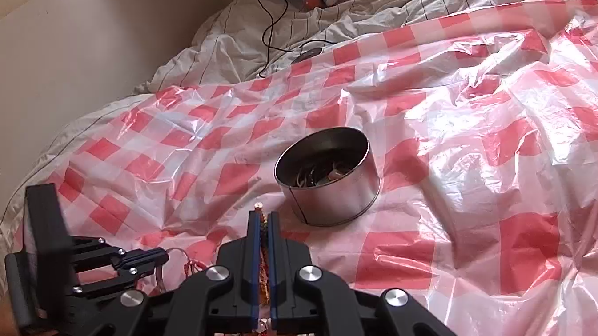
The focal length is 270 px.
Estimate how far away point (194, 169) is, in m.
0.458
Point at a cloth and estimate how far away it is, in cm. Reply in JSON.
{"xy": [485, 113], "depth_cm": 22.3}
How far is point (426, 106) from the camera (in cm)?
28.9
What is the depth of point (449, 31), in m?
0.349
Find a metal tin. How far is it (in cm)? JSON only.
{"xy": [332, 203], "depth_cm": 23.6}
